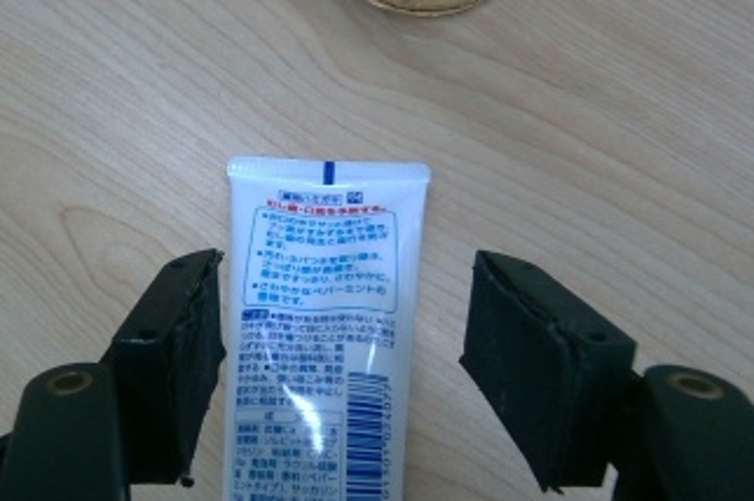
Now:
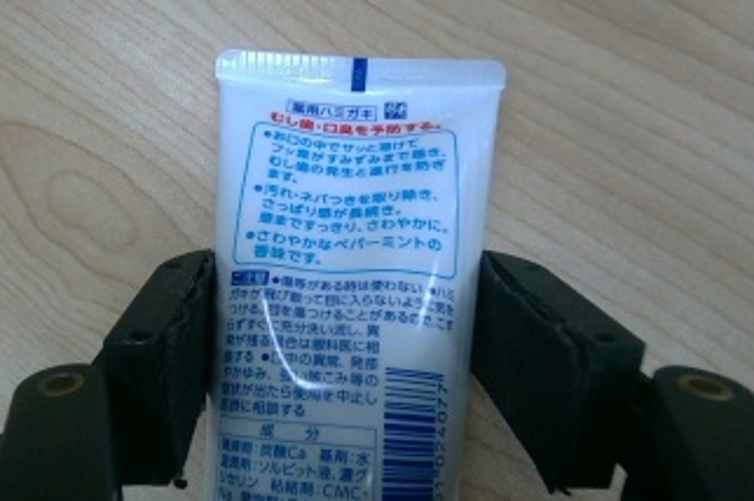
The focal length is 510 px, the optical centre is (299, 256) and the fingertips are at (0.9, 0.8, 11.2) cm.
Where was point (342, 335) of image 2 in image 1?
[318, 351]
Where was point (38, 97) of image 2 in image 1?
[97, 189]
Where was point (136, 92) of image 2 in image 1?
[169, 185]
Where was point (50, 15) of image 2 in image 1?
[107, 131]
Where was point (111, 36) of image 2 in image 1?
[151, 146]
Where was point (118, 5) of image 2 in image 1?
[156, 125]
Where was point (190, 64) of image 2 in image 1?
[209, 165]
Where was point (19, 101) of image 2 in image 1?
[84, 193]
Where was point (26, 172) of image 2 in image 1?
[88, 243]
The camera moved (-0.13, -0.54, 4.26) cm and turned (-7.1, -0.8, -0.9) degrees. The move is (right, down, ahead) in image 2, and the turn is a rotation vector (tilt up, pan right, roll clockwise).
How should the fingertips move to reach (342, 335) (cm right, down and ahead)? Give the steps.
Match in image 1: (318, 351)
Lens distortion: small
Corrected for the turn = (318, 351) rotated by (7.1, 0.8, 0.9) degrees = (324, 287)
Disparity in y = 287 - 335 = -48 px
Pixels from centre = 287 - 256 = 31 px
Depth = (focal length * move down - pixels from centre * move ahead) / disparity = (510 * (-0.54) - 31 * 4.26) / (-48) = (-275.4 - 132.06) / (-48) = -407.46 / (-48) = 8.5 cm
Right of the camera = (x - centre x) * depth / focal length = (342 - 299) * 8.5 / 510 = 0.7 cm
Down from the camera = (y - centre y) * depth / focal length = (335 - 256) * 8.5 / 510 = 1.3 cm
Offset = (right, down, depth) - fingertips = (0.7, 1.3, 8.5) - (0.9, 0.8, 11.2) = (-0.2, 0.5, -2.7) cm
Between the fingers? maybe
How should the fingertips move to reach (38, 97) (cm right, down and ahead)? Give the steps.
Match in image 1: (97, 189)
Lens distortion: small
Corrected for the turn = (97, 189) rotated by (7.1, 0.8, 0.9) degrees = (102, 121)
Disparity in x = 102 - 38 = 64 px
Pixels from centre = 102 - 299 = -197 px
Depth = (focal length * move right - pixels from centre * move ahead) / disparity = (510 * (-0.13) - (-197) * 4.26) / 64 = (-66.3 - (-839.22)) / 64 = 772.92 / 64 = 12.1 cm
Right of the camera = (x - centre x) * depth / focal length = (38 - 299) * 12.1 / 510 = -6.2 cm
Down from the camera = (y - centre y) * depth / focal length = (97 - 256) * 12.1 / 510 = -3.8 cm
Offset = (right, down, depth) - fingertips = (-6.2, -3.8, 12.1) - (0.9, 0.8, 11.2) = (-7.1, -4.6, 0.9) cm
Between the fingers? no
